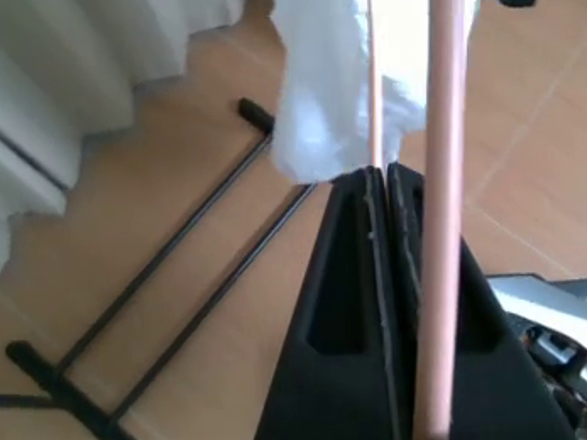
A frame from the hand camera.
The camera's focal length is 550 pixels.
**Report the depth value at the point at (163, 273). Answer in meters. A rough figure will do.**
roughly 1.30m

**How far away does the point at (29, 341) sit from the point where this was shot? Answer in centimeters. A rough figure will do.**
roughly 127cm

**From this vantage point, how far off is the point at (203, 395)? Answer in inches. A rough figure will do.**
roughly 48in

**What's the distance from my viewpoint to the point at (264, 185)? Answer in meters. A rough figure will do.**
roughly 1.35m

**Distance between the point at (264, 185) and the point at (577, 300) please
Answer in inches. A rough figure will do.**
roughly 29in

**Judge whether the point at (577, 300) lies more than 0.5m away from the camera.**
yes

